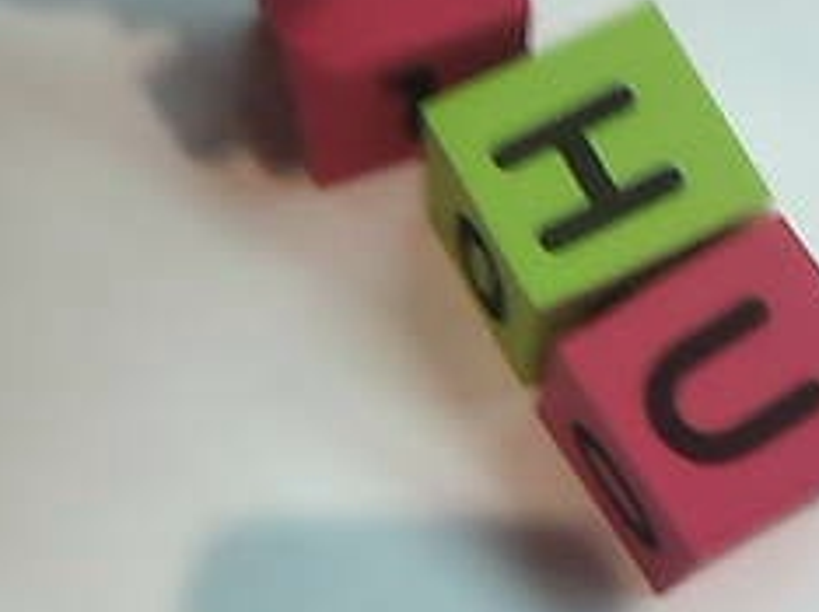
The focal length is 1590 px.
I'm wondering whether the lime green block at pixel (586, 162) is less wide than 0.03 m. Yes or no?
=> no
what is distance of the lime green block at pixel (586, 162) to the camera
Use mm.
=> 316 mm.
